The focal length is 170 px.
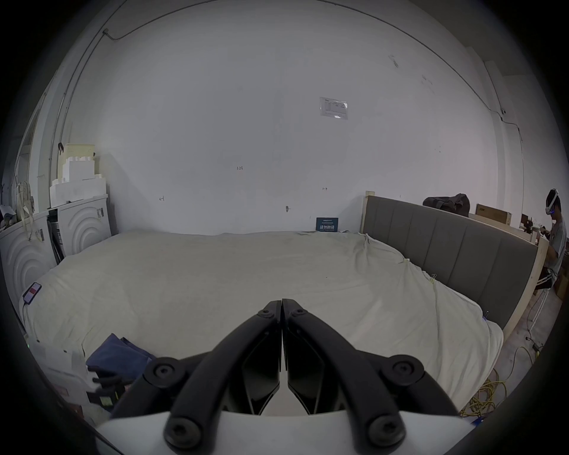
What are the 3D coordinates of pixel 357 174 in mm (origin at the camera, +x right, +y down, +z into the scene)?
(562, -411, 1190)

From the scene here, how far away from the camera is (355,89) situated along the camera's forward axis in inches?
39.08

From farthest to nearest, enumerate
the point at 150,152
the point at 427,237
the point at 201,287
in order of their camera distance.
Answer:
the point at 150,152
the point at 427,237
the point at 201,287

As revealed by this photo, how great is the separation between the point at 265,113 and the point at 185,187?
2.600ft

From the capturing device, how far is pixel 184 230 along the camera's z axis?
3.810 ft

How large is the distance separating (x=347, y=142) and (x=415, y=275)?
3.353ft

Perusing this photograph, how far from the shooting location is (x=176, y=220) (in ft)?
3.729

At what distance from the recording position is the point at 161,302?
413 mm

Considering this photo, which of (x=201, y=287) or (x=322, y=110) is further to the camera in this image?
(x=322, y=110)

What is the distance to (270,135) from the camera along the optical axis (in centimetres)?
105.8

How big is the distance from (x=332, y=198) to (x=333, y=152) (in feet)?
1.127

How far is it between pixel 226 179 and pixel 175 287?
0.820m

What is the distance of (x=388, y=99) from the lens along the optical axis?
3.368 ft

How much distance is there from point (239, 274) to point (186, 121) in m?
1.164

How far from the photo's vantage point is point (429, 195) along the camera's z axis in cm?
130.7

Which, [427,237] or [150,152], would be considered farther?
[150,152]

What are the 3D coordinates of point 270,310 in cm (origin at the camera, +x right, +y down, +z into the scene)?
(-0.8, 4.8, 9.0)

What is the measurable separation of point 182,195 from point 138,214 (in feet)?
1.619

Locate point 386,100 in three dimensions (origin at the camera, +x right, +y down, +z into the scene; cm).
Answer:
(90.3, -113.1, 102.9)

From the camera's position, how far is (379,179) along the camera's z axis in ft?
3.985

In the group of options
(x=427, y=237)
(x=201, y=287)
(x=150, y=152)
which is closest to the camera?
(x=201, y=287)

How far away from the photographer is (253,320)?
0.078m

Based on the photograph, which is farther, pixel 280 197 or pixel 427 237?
pixel 280 197
